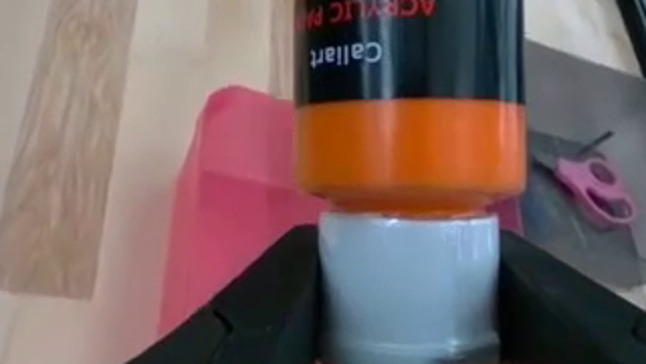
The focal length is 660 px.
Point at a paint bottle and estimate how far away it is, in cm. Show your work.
Pixel: (410, 35)
Opposite edges: (295, 81), (519, 77)
Apparent size = sqrt((519 - 295)^2 + (81 - 77)^2) = 224 px
True size ≈ 3.0 cm
Depth = focal length * true size / apparent size = 660 * 3.0 / 224 = 8.8 cm
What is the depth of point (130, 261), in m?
0.320
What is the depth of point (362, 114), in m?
0.084
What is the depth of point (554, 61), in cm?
45.2
